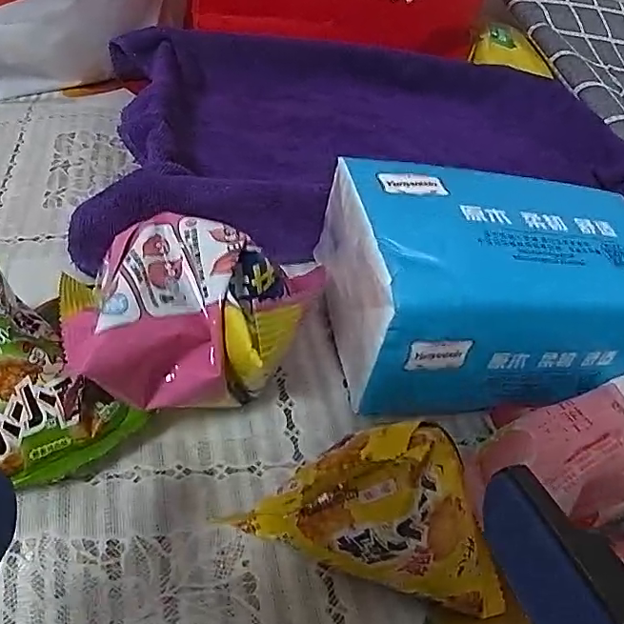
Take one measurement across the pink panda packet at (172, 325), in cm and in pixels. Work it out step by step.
Physical span ≈ 5.6 cm
Opposite edges: (136, 407), (219, 223)
Span in the image = sqrt((219 - 136)^2 + (407 - 223)^2) = 202 px
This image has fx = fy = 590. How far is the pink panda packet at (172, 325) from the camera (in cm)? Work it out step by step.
Distance from the camera = focal length * physical span / span in the image = 590 * 5.6 / 202 = 16.4 cm
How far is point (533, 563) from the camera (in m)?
0.085
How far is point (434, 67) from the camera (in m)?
0.411
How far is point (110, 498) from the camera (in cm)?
17.5
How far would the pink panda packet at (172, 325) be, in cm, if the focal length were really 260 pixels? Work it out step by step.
Distance from the camera = focal length * physical span / span in the image = 260 * 5.6 / 202 = 7.2 cm
